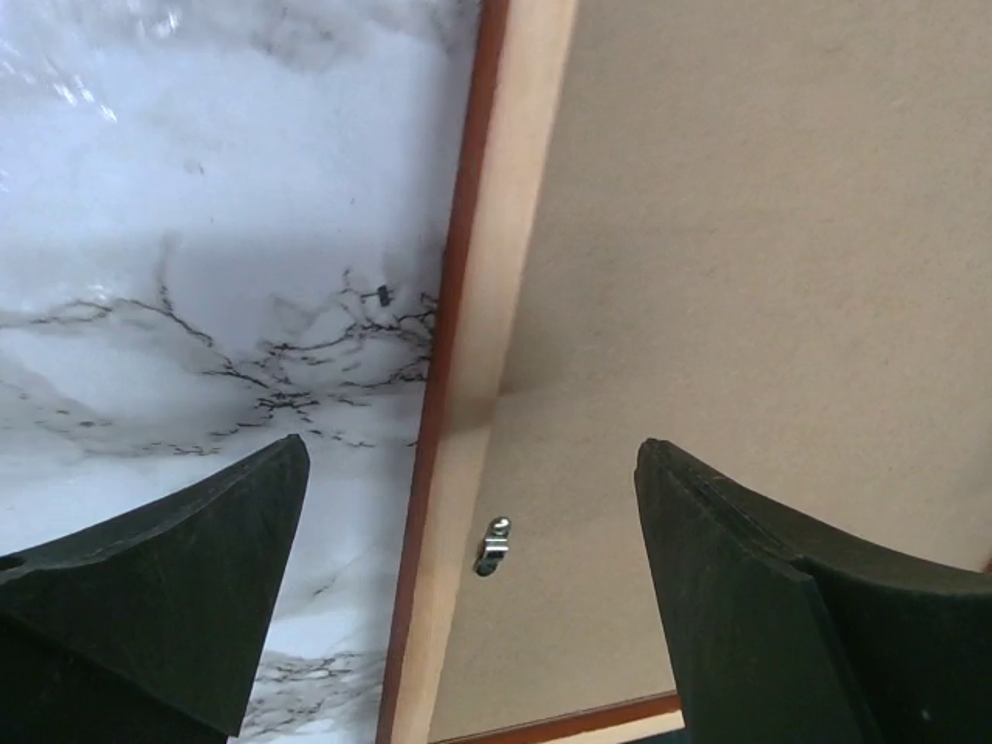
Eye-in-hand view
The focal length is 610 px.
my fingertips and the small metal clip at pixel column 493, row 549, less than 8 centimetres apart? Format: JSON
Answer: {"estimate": true}
